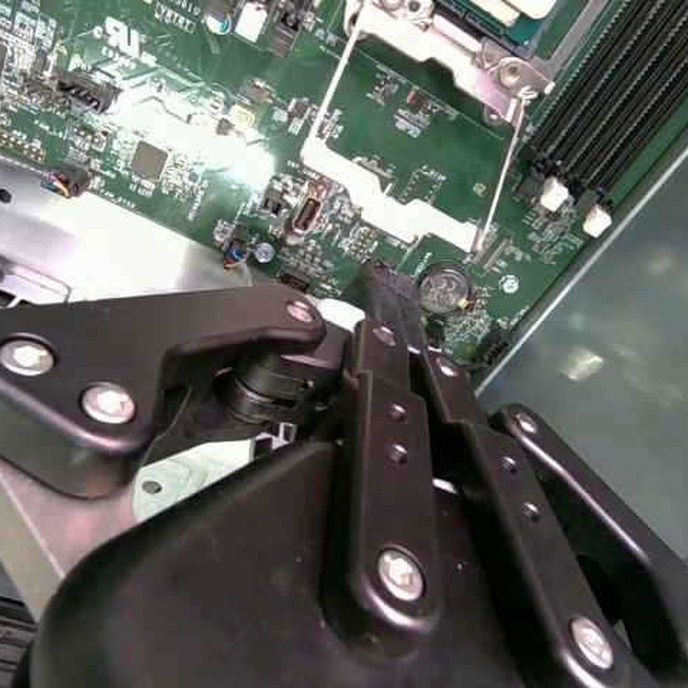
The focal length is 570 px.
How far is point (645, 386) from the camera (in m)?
0.176
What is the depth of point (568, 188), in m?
0.204
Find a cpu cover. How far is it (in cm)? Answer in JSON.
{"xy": [510, 59], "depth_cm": 18.2}
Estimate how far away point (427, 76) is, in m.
0.191
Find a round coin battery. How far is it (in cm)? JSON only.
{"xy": [442, 287], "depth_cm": 22.8}
